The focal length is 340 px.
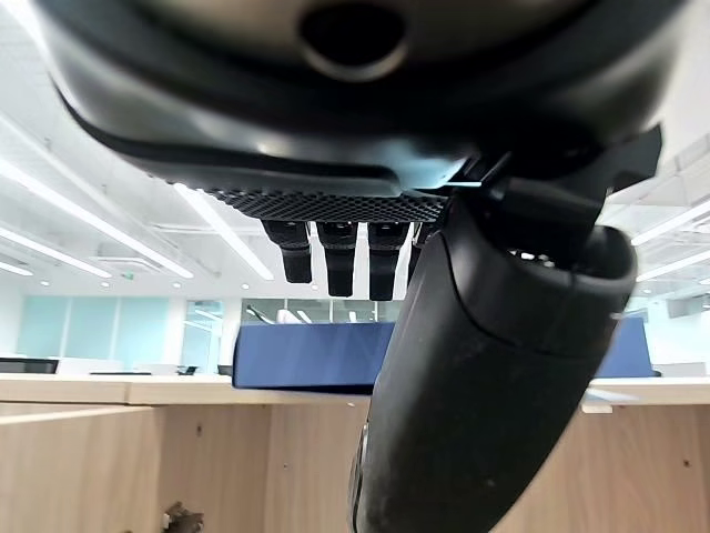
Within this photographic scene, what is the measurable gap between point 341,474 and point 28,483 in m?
0.454

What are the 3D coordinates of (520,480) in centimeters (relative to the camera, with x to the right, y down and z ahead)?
(2.9, 3.8, 6.5)

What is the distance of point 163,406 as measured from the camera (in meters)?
0.237

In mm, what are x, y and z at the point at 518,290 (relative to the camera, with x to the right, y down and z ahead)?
(23, 1, 51)

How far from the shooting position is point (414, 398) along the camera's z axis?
6.6 cm

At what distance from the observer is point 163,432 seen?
0.232 metres

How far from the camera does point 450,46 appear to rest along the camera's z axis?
0.040 metres

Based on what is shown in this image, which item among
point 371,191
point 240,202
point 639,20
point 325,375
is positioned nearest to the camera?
point 639,20

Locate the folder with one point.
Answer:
[300,352]

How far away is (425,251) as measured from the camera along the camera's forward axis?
0.069 meters

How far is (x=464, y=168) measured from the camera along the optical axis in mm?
57

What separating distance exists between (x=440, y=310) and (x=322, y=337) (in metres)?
0.133

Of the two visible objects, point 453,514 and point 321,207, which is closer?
point 453,514

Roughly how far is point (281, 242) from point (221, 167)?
8.9 cm

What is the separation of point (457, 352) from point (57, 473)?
0.210 meters

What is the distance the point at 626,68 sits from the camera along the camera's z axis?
0.133ft

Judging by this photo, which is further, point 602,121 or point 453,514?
point 453,514

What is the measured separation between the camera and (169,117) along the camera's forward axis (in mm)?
47
